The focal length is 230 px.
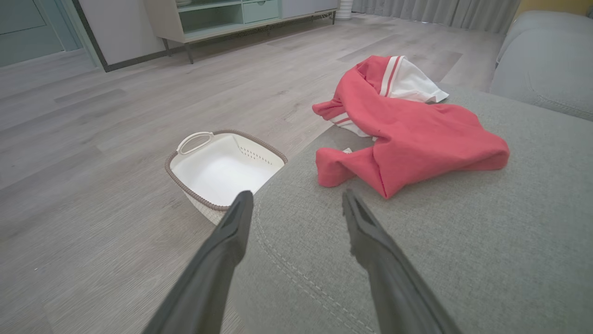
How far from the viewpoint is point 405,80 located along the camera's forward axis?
0.323 meters

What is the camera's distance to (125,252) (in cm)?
56.8

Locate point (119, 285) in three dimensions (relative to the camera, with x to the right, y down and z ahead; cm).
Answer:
(-41.1, 25.2, 51.0)

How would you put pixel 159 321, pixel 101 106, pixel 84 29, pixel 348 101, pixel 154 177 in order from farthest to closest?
1. pixel 84 29
2. pixel 101 106
3. pixel 154 177
4. pixel 348 101
5. pixel 159 321

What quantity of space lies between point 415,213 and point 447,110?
15.5cm

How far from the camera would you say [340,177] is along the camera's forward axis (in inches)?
8.69

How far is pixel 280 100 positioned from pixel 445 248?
1111mm

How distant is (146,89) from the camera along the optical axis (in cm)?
129.9

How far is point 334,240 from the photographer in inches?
7.43

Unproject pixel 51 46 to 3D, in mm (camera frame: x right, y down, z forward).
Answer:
(-2248, -1202, 1924)

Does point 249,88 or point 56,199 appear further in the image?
point 249,88

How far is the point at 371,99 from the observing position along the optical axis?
0.887 feet

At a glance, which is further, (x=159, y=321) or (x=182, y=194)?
(x=182, y=194)

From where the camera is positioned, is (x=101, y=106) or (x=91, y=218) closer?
(x=91, y=218)

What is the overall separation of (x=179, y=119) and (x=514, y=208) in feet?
3.783

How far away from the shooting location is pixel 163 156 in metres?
0.844

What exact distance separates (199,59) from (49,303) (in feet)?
5.611

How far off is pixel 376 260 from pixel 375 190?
15.5 centimetres

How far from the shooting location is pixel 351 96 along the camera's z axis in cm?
28.1

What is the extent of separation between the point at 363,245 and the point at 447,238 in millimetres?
140

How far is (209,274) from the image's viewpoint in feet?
0.213

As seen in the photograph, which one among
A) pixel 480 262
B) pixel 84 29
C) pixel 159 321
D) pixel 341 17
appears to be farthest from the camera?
pixel 341 17

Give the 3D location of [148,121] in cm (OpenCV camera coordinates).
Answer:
(-68.2, -25.5, 103.2)
